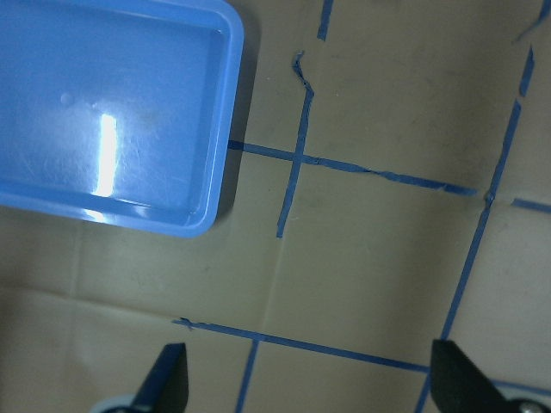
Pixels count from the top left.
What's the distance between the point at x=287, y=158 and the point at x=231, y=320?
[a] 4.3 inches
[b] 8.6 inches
b
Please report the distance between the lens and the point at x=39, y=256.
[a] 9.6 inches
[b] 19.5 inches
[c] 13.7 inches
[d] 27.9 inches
b
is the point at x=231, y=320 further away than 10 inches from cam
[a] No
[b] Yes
b
